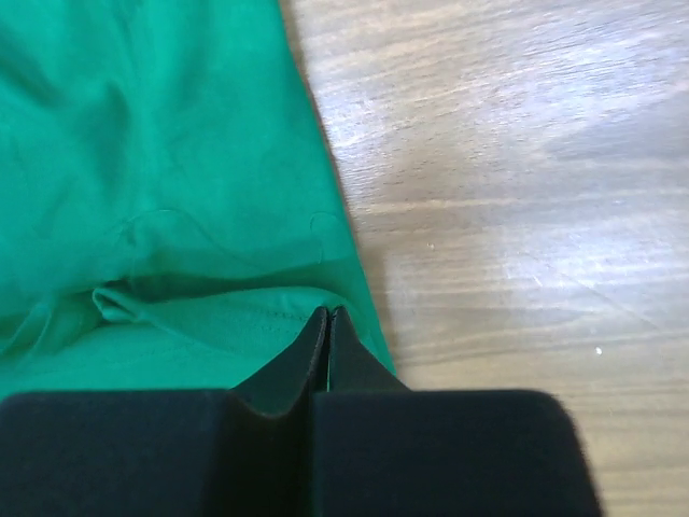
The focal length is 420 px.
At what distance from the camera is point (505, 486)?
0.029 metres

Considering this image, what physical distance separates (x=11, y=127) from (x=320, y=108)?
14.6cm

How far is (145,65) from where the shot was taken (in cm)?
16.9

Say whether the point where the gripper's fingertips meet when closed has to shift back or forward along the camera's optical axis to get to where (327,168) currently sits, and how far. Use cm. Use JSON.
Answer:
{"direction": "forward", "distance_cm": 2.8}

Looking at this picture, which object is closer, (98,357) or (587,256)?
(587,256)

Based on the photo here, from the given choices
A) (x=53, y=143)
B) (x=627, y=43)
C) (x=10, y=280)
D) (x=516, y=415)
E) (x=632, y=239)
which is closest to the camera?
(x=516, y=415)

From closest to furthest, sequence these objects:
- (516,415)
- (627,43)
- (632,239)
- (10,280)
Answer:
(516,415)
(627,43)
(632,239)
(10,280)

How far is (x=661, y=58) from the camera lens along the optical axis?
0.146 metres

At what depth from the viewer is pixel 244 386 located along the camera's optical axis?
0.082 metres

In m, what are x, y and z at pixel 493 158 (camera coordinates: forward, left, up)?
(0.167, -0.058, 0.040)

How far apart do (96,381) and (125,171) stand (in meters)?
0.122

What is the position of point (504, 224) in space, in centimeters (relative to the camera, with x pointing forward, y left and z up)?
(17.6, -6.5, 1.5)

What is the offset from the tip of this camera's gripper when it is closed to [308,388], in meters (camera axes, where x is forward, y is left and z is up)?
(-0.069, 0.001, -0.005)

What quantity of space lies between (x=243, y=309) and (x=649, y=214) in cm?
17.3

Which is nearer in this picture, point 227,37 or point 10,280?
point 227,37

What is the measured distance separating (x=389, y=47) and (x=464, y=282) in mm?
101

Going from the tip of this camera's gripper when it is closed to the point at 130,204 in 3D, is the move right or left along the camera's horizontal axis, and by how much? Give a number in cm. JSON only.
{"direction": "left", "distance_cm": 9.4}

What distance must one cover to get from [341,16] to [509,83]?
68mm

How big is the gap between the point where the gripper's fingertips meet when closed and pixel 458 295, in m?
0.069

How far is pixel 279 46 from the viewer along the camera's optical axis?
6.38 inches

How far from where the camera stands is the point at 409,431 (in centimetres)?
3.2

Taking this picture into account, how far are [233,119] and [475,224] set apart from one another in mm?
110

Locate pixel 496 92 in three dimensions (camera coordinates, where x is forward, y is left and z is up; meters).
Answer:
(0.159, -0.056, 0.064)

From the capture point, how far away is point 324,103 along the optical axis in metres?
0.171

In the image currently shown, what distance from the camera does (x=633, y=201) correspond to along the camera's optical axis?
16.4 cm

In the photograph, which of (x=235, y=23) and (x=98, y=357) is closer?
(x=235, y=23)

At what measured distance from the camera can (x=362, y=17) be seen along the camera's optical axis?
0.158 m
